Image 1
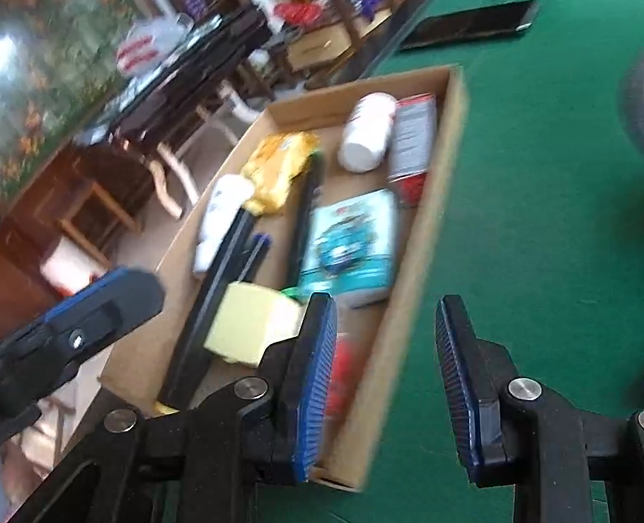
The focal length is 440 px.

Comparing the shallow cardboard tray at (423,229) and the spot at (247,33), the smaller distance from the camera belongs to the shallow cardboard tray at (423,229).
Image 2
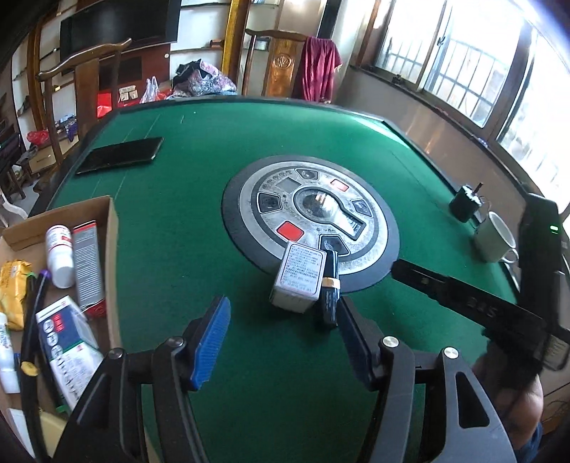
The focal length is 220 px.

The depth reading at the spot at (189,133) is 33.0 cm.
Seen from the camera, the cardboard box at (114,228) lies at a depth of 17.3 cm.
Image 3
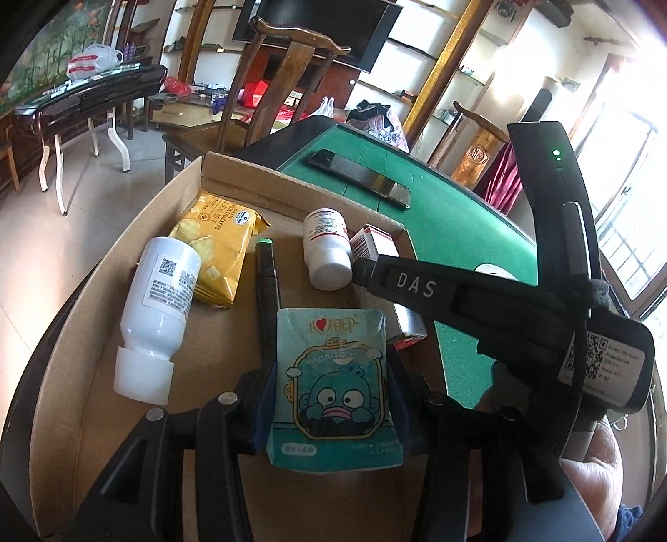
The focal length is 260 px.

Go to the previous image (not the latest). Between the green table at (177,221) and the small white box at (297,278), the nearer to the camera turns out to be the small white box.
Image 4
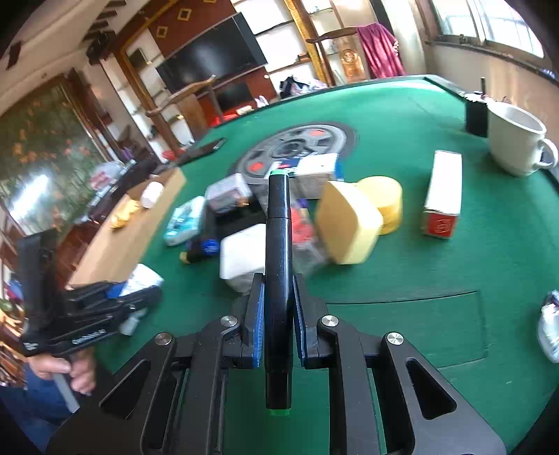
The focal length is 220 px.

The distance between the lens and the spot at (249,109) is 218.5 cm.
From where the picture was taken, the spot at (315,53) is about 152.6 cm away.
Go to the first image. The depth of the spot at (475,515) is 14.9 cm.
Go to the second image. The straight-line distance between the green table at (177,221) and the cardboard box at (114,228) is 7.2 cm.
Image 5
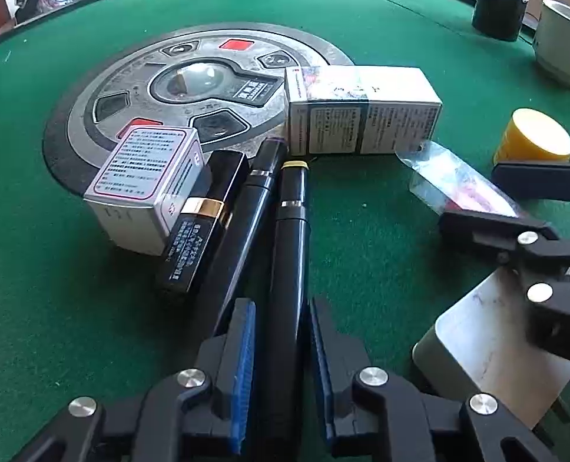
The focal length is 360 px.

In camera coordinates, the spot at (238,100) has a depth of 21.1 cm.
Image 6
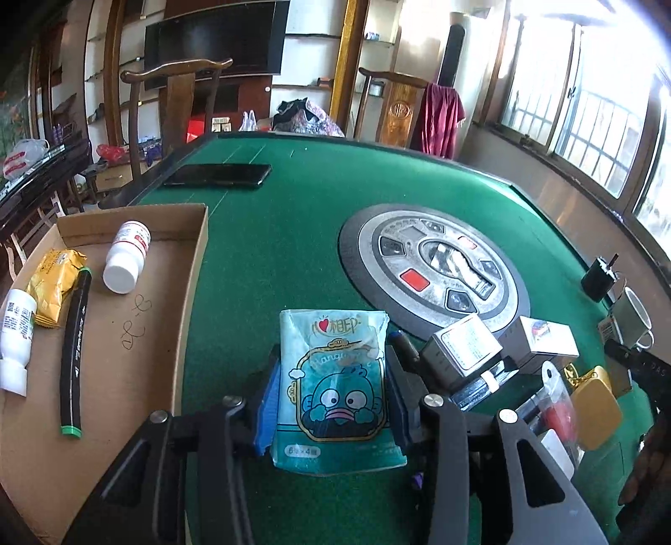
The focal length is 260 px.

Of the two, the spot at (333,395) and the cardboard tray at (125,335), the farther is the cardboard tray at (125,335).
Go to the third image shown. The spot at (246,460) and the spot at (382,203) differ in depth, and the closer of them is the spot at (246,460).
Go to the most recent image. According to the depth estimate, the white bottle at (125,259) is 14.3 cm from the camera.
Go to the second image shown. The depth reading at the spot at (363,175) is 33.3 cm.
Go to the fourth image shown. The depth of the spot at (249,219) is 23.6 cm.
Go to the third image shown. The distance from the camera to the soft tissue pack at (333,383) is 9.9 cm.
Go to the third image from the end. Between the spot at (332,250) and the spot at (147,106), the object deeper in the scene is the spot at (147,106).
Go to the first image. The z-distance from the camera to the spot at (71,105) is 244.1 cm.
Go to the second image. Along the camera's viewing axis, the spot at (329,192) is 28.1 cm out.
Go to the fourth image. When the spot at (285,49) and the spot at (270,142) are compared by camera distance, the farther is the spot at (285,49).
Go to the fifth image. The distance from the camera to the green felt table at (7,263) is 14.3 cm.
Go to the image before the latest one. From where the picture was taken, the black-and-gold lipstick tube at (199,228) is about 13.4 cm away.
